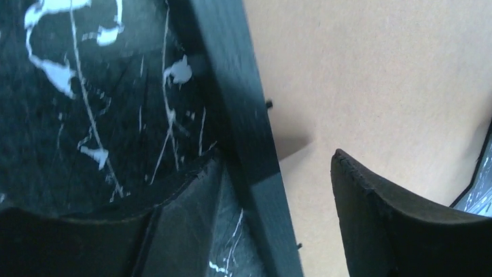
end effector tip to the black rail at column 236, row 87 distance (millimeters): 44
